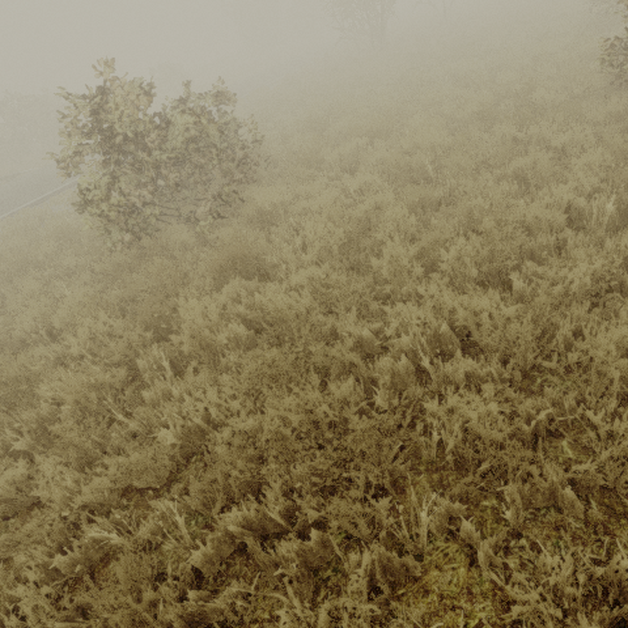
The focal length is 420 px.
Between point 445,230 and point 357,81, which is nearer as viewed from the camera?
point 445,230

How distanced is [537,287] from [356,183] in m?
3.79

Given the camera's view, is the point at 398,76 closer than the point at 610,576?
No

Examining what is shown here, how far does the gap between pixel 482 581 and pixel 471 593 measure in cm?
9

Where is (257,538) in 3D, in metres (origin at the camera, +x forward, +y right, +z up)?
(3.06, -0.38, -1.54)

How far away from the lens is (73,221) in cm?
1074

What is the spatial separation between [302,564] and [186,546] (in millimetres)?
978

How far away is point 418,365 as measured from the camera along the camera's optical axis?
3843 mm

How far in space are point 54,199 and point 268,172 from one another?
8878 millimetres

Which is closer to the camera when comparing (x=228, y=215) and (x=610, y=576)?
(x=610, y=576)

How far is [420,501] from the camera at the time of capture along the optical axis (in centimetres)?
289

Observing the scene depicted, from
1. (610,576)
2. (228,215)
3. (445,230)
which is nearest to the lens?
(610,576)

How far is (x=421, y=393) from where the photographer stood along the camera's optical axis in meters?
3.52

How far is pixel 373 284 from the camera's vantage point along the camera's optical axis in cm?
477

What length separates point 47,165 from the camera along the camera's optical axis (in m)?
21.1

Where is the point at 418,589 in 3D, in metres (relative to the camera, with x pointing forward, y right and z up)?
(2.51, 0.62, -1.60)

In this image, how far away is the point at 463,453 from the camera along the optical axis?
302cm

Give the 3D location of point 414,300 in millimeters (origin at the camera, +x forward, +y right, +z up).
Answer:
(4265, 1051, 156)

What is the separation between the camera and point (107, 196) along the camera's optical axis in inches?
271

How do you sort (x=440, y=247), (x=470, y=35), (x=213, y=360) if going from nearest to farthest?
(x=440, y=247)
(x=213, y=360)
(x=470, y=35)

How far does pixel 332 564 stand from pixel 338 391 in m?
1.08

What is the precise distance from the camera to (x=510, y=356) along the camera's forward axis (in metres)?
3.56
